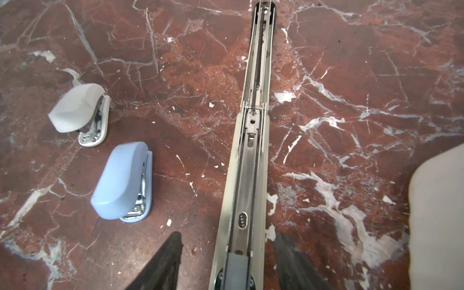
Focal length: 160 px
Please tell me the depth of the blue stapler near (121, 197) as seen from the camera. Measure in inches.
About 4.4 in from the camera.

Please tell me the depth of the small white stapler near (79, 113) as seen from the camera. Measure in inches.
About 6.0 in from the camera.

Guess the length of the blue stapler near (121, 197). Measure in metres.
About 0.056 m.

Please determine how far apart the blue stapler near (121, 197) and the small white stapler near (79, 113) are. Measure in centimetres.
approx 9.8 cm

